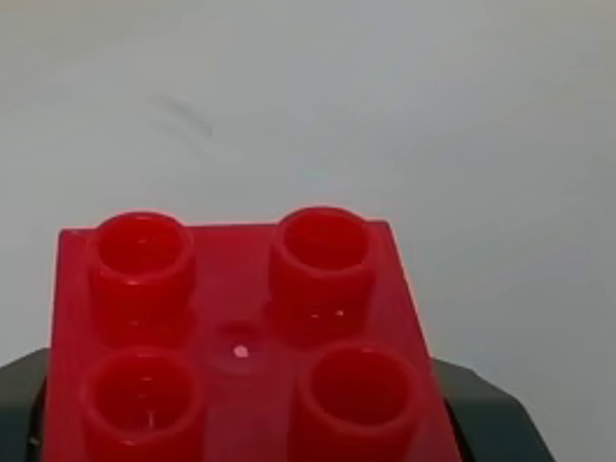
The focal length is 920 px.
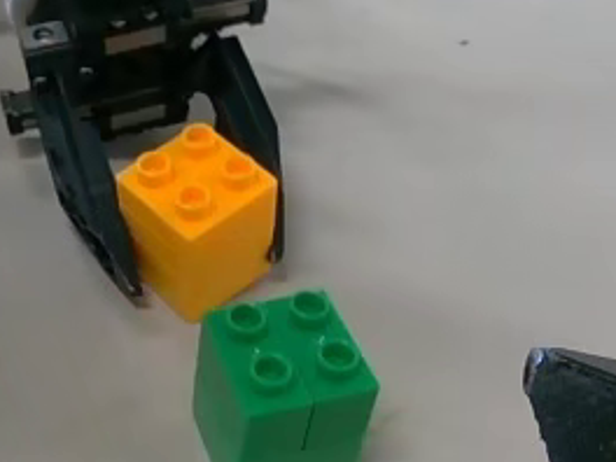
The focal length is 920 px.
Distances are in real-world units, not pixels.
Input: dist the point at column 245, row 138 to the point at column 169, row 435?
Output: 9.4 centimeters
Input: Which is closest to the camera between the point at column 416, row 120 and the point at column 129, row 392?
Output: the point at column 129, row 392
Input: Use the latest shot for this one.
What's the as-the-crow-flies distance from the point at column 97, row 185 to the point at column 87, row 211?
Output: 0.8 centimeters
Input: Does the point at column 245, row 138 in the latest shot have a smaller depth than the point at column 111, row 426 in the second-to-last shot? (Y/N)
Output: N
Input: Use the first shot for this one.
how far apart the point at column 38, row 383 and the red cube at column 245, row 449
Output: 2.0 centimeters
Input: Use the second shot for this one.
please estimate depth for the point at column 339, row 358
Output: 21.0 centimeters
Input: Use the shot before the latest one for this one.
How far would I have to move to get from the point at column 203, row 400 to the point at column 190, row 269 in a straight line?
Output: 1.2 centimeters
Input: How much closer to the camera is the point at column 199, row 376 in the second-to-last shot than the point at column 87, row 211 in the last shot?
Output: 18.2 centimeters
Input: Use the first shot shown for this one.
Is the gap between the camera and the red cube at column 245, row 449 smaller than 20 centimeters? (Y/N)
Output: Y
